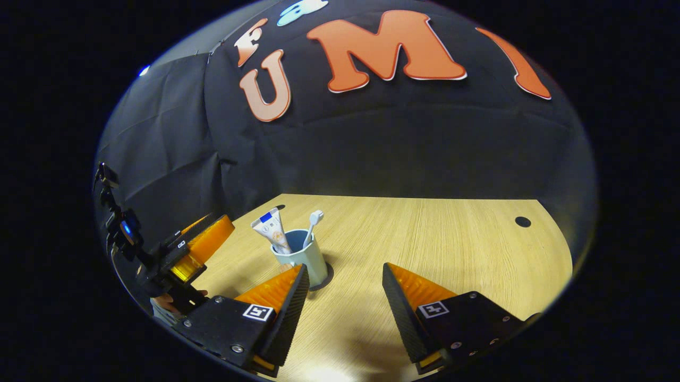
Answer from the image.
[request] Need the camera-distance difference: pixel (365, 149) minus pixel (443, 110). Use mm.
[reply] It's 172 mm farther away.
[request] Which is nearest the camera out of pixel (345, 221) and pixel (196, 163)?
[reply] Pixel (345, 221), I think.
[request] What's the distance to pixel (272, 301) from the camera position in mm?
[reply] 83 mm.
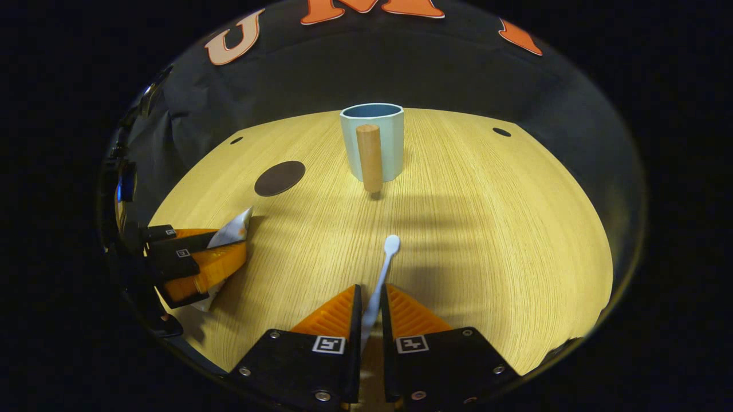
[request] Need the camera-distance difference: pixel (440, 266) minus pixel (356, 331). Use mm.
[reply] It's 69 mm farther away.
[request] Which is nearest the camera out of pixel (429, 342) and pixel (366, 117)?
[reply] Pixel (429, 342), I think.
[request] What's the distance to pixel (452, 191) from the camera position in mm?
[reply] 218 mm.
